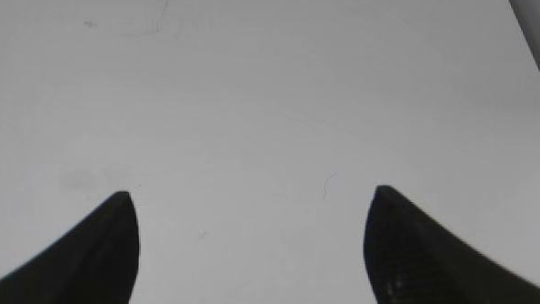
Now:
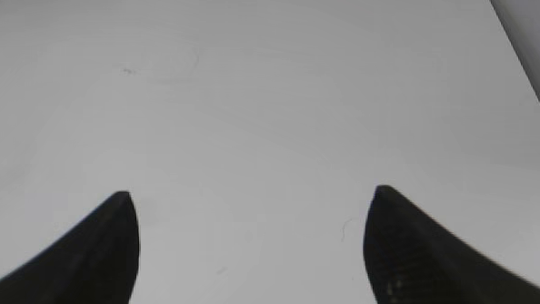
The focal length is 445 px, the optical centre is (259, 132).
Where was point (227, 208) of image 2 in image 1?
[205, 172]
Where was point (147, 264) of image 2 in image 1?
hidden
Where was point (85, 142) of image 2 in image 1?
[47, 108]
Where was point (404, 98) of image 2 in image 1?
[385, 45]
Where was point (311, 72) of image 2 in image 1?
[287, 20]
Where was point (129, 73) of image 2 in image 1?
[90, 29]
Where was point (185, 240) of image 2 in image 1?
[163, 207]
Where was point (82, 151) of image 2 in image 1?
[45, 118]
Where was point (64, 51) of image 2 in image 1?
[15, 7]
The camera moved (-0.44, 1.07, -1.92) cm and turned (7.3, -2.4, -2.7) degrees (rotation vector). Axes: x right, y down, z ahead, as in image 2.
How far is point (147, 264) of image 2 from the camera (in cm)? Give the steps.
Match in image 1: hidden, so can't triangulate
Depth ≈ 32.1 cm
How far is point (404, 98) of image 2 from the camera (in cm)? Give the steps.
Match in image 1: (385, 45)
Lens distortion: small
Without the rotation = (385, 45) rotated by (-7.3, 2.4, 2.7) degrees = (406, 108)
Parallax in y = 108 - 98 = 10 px
Pixels from centre = 108 - 132 = -24 px
Depth = (focal length * move down - pixels from centre * move ahead) / parallax = (445 * 1.07 - (-24) * (-1.92)) / 10 = (476.15 - 46.08) / 10 = 430.07 / 10 = 43.0 cm
